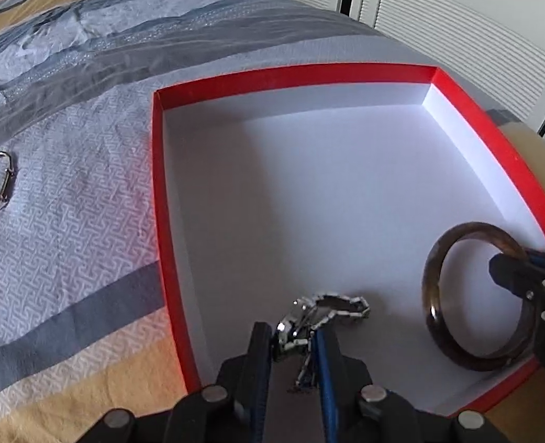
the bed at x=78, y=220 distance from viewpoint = 6 inches
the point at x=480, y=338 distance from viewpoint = 5 inches
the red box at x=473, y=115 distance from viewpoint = 7 inches
